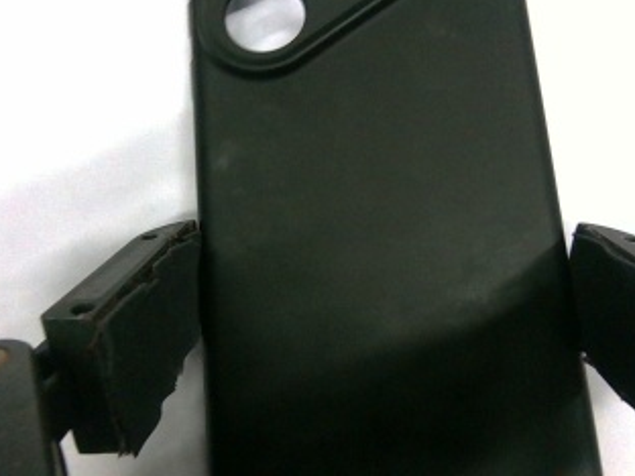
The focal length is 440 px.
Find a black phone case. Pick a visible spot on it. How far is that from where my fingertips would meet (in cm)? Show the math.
Where the fingertips would meet: pixel (379, 262), depth ≈ 11.4 cm
Black phone case: pixel (387, 318), depth ≈ 8.5 cm
Ahead = object depth - fingertip depth = 8.5 - 11.4 = -2.9 cm
Right of the fingertips ≈ -0.1 cm
Down from the fingertips ≈ 0.9 cm
Total distance = sqrt(ahead^2 + right^2 + down^2) = sqrt((-2.9)^2 + (-0.1)^2 + 0.9^2) = 3.0 cm
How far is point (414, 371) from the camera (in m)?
0.084
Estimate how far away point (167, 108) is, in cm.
10.6
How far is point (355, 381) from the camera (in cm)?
8.4
